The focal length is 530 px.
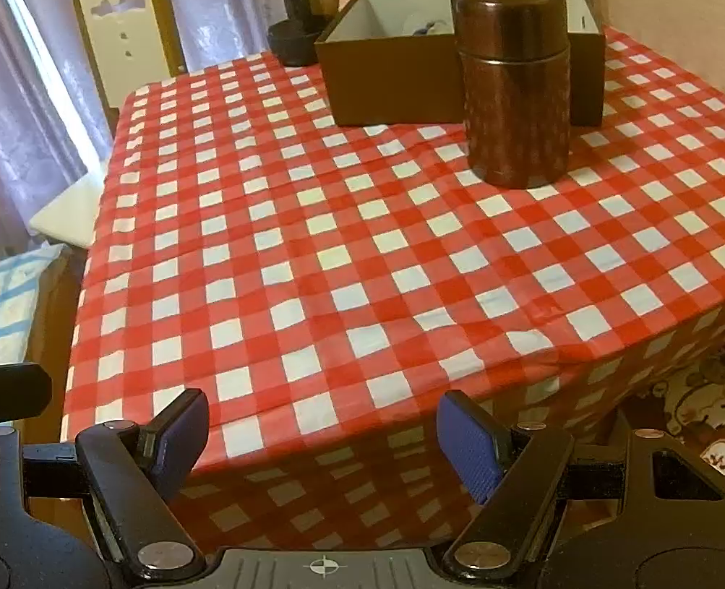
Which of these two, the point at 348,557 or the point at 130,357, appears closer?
the point at 348,557

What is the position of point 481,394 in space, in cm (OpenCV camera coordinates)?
(8.4, 7.1, 37.4)

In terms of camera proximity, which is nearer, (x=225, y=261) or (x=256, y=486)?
(x=256, y=486)

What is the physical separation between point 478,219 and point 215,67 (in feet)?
2.13

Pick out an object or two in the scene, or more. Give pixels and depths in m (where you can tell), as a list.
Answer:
- brown metal canister (517, 82): 0.442 m
- open brown box (390, 78): 0.602 m
- dark glass jar (296, 13)
- table (397, 262): 0.478 m

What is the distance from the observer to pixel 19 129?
5.300ft

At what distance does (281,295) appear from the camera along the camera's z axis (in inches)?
18.37

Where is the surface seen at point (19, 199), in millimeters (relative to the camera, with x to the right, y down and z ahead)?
(-1338, -365, 1789)

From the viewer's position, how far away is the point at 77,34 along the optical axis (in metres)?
1.47

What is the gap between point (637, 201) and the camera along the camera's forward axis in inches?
18.71

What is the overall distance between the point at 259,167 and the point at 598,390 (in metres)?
0.45

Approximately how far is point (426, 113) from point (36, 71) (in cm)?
153.8

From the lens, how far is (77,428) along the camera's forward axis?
38.9 cm

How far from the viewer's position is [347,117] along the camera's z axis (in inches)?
25.96

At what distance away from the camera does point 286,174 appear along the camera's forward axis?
610mm

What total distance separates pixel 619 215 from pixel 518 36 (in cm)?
18.9

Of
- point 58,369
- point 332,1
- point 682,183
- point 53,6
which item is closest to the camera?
point 682,183

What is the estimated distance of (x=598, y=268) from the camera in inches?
16.80
